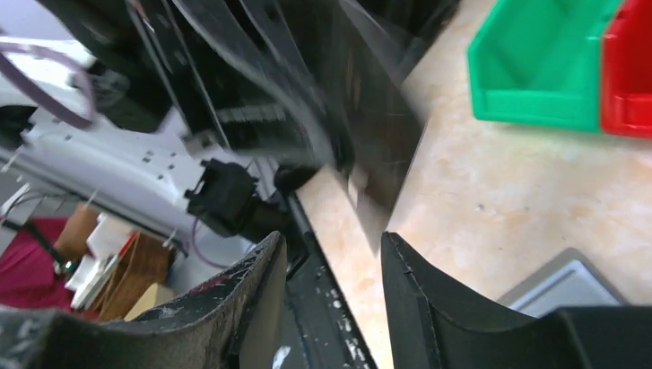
Input: The surface at [312, 356] is further than the surface at [489, 221] by how much? Give it in metres. Roughly is fine. Return JSON.
Output: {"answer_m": 0.08}
Input: How far away does the surface at [648, 136] sit from the point where this was shot? Give it in metres. Roughly is fine. Return JSON.
Output: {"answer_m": 0.24}
Input: checking depth order, the surface at [452, 65] or the surface at [261, 266] nearer the camera? Return JSON.
Output: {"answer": "surface at [261, 266]"}
